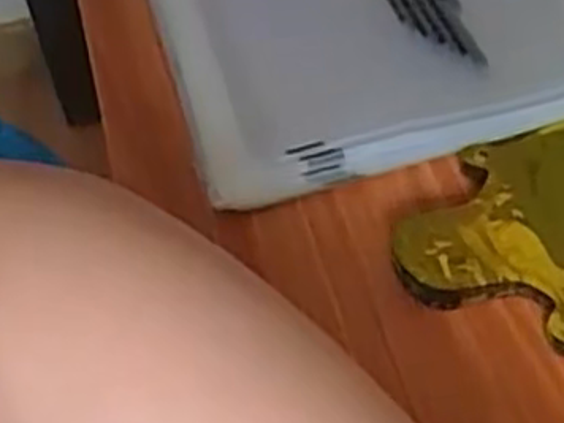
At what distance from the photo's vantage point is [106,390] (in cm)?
27.5

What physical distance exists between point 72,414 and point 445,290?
141 mm

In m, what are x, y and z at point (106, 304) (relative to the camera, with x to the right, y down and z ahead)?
(-0.048, 0.026, 0.296)

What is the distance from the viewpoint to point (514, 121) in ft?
1.379

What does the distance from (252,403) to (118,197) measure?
9.6 centimetres

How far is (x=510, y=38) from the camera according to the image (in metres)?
0.475

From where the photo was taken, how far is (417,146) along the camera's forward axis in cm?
42.0

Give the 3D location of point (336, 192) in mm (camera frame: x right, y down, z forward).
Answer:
(22, -8, 414)

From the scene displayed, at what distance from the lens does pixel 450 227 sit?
377 millimetres

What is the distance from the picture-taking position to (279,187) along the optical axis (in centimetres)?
41.6

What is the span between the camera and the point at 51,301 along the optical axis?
298 millimetres

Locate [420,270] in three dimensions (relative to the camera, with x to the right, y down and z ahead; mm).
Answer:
(49, 21, 362)

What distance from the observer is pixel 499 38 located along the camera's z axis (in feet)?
1.573

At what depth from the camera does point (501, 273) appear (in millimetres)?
362
